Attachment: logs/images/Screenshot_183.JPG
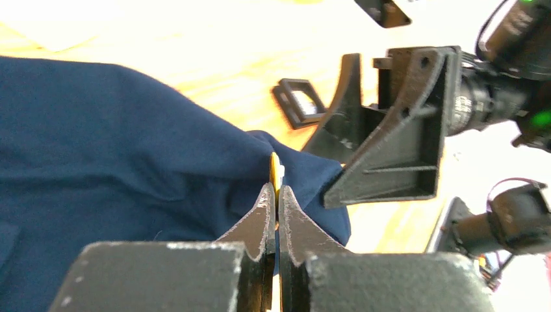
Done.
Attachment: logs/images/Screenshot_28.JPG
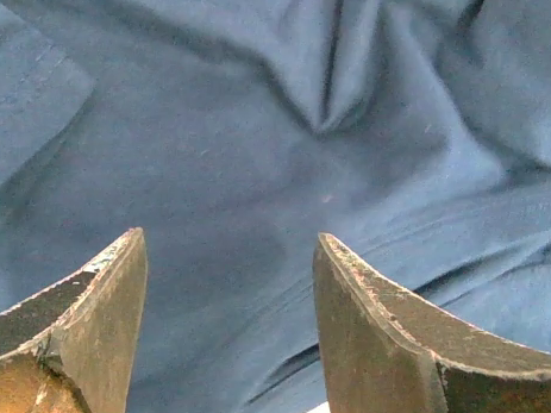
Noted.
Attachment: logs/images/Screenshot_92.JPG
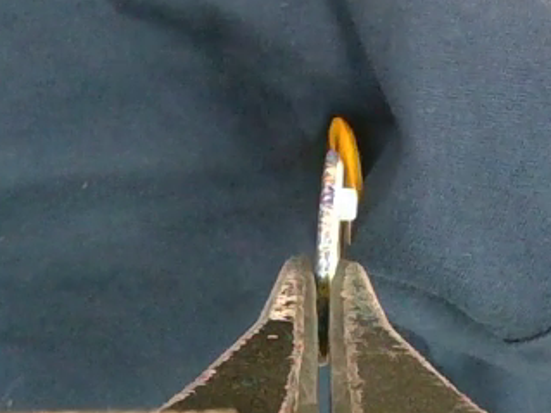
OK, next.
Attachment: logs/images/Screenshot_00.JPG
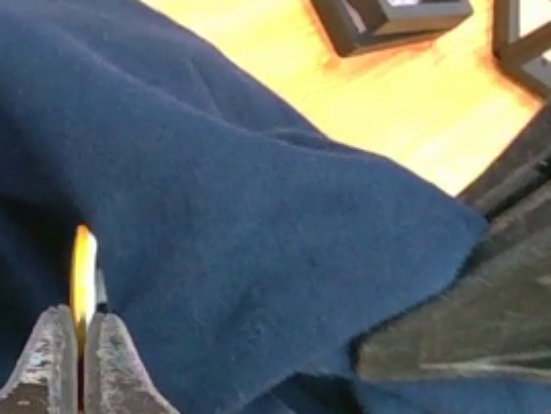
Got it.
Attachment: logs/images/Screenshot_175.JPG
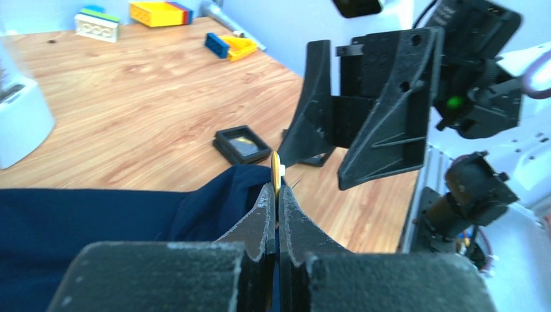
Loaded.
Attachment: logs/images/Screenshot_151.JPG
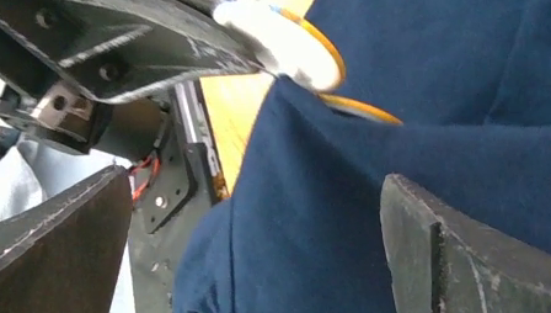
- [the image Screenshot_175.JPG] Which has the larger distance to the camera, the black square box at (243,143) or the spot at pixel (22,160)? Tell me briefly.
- The black square box at (243,143) is the more distant one.
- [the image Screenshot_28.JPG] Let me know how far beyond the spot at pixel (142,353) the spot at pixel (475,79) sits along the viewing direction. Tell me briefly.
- Roughly 4.1cm farther from the camera.
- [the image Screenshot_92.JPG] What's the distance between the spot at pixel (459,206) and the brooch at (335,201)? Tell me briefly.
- Around 2.5cm, point to point.
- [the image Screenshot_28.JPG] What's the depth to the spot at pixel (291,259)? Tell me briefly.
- 19.6cm, roughly.
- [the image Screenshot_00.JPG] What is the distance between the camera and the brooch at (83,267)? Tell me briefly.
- The depth is 15.5cm.
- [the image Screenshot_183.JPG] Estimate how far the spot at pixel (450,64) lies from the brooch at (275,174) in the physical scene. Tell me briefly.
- I get 12.3cm.
